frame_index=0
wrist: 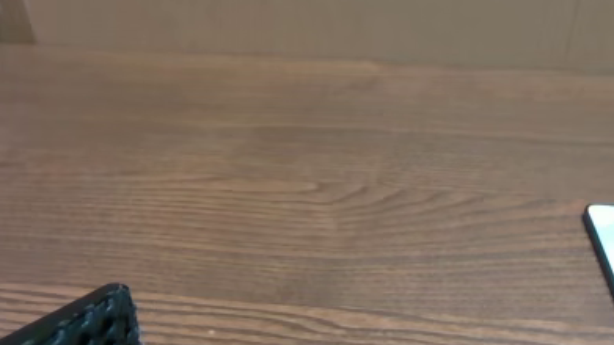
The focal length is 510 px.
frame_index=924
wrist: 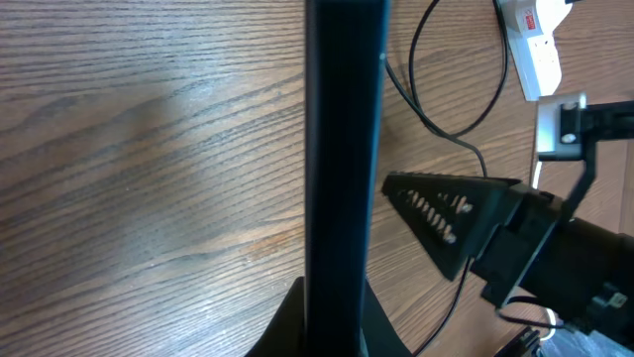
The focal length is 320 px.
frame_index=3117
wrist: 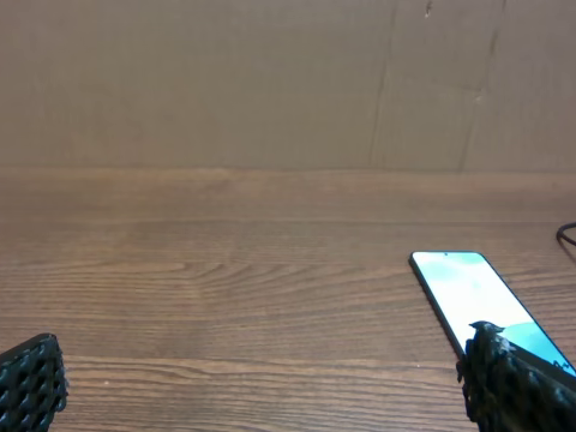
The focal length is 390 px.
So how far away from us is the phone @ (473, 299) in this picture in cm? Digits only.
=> 36.3
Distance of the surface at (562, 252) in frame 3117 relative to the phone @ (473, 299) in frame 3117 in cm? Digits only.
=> 16.4
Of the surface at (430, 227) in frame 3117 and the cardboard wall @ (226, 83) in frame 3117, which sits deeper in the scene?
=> cardboard wall @ (226, 83) in frame 3117
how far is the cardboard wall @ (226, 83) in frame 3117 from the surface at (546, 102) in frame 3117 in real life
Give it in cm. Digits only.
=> 47.1
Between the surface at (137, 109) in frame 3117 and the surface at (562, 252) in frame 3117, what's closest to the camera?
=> surface at (562, 252) in frame 3117
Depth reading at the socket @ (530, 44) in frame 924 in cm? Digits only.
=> 39.9
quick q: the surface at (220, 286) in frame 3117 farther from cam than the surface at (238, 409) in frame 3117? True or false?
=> true
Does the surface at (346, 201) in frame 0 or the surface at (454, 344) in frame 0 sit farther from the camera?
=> surface at (346, 201) in frame 0
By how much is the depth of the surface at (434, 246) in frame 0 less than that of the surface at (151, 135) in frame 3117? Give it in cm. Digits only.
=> 24.6
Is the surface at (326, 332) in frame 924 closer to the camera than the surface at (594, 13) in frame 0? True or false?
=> true
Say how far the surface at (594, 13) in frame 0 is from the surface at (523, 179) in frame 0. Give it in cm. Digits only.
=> 26.6
